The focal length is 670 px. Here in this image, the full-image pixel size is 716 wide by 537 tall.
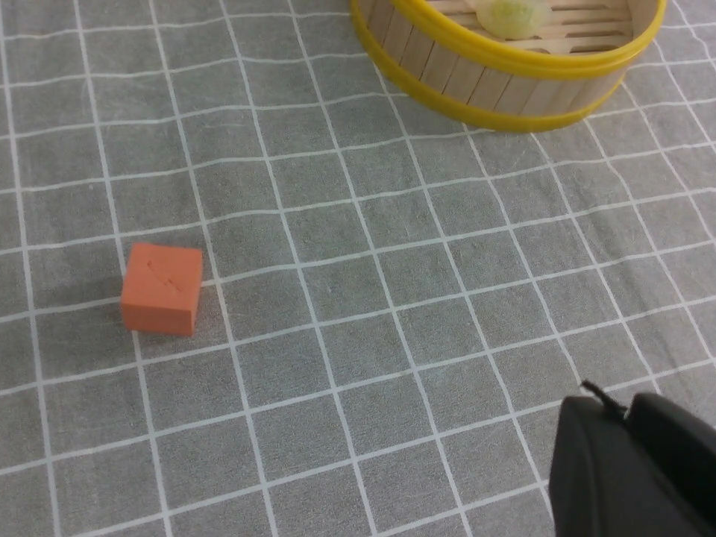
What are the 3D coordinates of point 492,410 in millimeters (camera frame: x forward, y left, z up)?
(389, -78, -82)

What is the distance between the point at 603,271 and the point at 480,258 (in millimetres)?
86

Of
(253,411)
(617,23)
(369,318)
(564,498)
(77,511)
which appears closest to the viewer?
(564,498)

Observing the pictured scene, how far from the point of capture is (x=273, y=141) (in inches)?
17.51

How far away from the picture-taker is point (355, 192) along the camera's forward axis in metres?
0.440

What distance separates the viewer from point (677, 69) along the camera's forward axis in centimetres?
56.2

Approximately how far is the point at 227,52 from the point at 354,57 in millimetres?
91

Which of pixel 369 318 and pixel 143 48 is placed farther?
pixel 143 48

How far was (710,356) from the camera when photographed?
43.7 cm

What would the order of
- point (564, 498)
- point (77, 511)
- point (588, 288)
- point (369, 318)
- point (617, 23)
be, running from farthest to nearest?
point (617, 23)
point (588, 288)
point (369, 318)
point (77, 511)
point (564, 498)

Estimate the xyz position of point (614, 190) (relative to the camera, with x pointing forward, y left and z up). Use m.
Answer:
(0.483, -0.183, 0.056)

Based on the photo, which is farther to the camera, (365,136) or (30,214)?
(365,136)

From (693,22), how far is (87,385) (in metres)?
0.572

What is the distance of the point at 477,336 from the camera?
1.343 feet

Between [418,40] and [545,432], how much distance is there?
0.861 feet

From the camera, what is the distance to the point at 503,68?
0.436 m

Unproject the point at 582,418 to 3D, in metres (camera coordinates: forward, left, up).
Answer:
(0.106, -0.035, -0.024)

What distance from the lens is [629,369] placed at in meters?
0.420

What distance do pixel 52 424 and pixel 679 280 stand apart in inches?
15.61

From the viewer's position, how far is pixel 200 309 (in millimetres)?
382

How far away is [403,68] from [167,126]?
0.551ft

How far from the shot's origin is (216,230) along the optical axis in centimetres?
40.6
